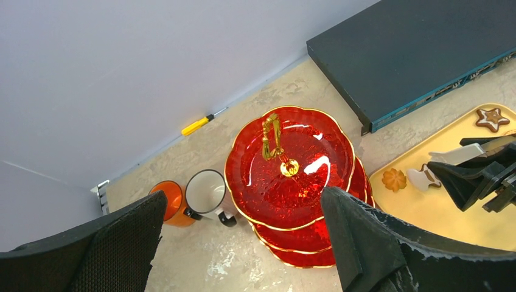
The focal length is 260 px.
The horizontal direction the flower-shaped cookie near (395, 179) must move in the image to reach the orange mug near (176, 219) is left.
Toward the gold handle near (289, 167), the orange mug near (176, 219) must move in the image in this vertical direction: up.
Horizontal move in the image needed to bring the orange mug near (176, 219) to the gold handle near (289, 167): right.
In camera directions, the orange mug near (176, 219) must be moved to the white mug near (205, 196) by 5.6 cm to the right, 4.5 cm up and 1.1 cm forward.
